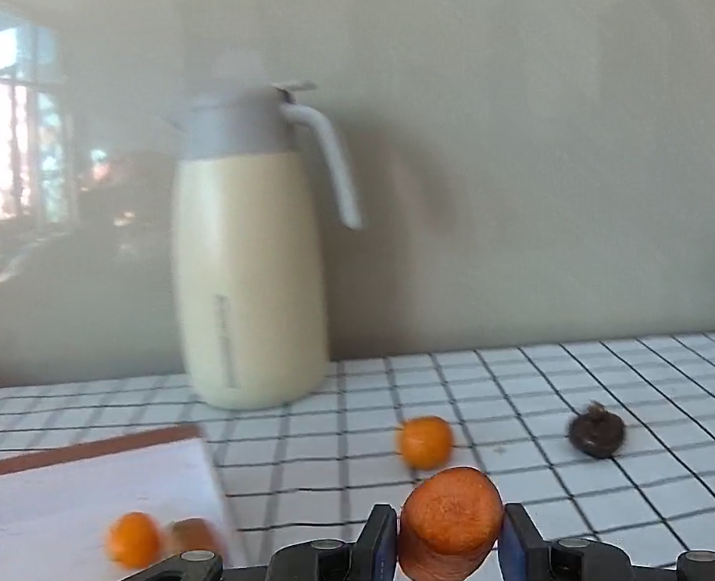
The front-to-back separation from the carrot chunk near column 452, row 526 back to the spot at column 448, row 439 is two hundred fifty-four millimetres.
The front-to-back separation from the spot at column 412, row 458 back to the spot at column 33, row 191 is two hundred eighteen millimetres.
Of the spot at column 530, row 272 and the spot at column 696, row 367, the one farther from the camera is the spot at column 530, row 272.
